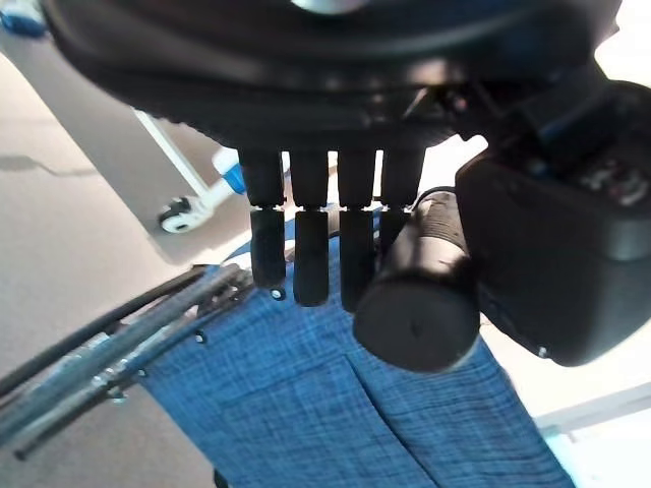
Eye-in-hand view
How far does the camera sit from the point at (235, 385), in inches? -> 13.6 in
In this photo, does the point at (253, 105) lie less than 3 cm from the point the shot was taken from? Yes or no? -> No
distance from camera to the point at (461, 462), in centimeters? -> 26.1 cm
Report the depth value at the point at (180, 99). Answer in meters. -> 0.065 m
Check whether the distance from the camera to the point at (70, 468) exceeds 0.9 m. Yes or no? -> No
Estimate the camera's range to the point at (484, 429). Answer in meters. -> 0.241 m
